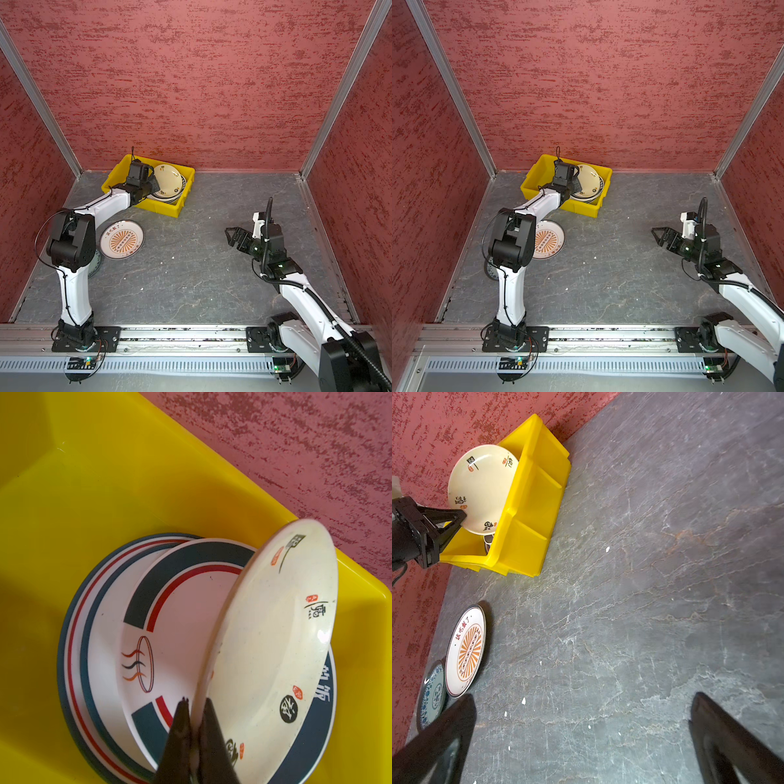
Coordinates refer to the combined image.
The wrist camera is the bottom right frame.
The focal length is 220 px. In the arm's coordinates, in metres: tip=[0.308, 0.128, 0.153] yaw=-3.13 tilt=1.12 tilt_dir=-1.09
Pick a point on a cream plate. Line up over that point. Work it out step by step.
Cream plate: pixel (479, 487)
Going straight down, the gripper lands at: (689, 704)
Error right in the picture ≈ -0.277 m
Error up in the picture ≈ 0.353 m
Picture right, in the arm's axes = (cos(yaw), sin(yaw)) = (cos(-3.13), sin(-3.13)) = (-1.000, -0.012)
Picture up, in the arm's axes = (-sin(yaw), cos(yaw)) = (0.012, -1.000)
Move = error right * picture right + error up * picture up = -0.277 * (-1.000, -0.012) + 0.353 * (0.012, -1.000) = (0.281, -0.350) m
Goal = tip + move = (0.308, 0.128) + (0.281, -0.350) = (0.589, -0.222) m
Length of the move = sqrt(0.281^2 + (-0.350)^2) = 0.449 m
Lined up to begin with (within 0.02 m)? 0.449 >= 0.02, so no
